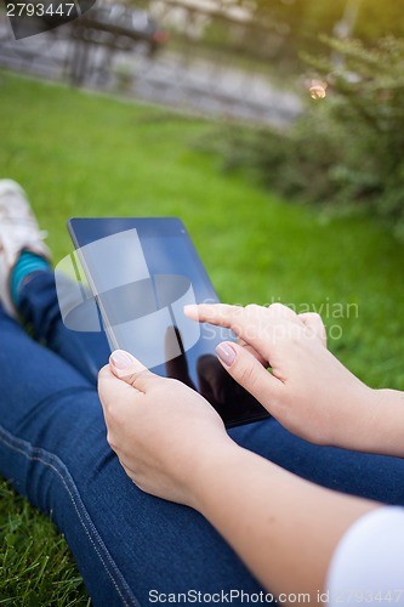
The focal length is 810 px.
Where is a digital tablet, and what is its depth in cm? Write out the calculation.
Location: (155, 305)
Edge pixels: (97, 217), (243, 421)
Apparent size = √((243 - 97)² + (421 - 217)²) = 251 px
True size ≈ 20.0 cm
Distance from the camera = focal length · true size / apparent size = 810 · 20.0 / 251 = 64.5 cm
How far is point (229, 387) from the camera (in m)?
0.617
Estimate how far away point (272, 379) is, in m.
0.543
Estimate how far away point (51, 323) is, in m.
0.793
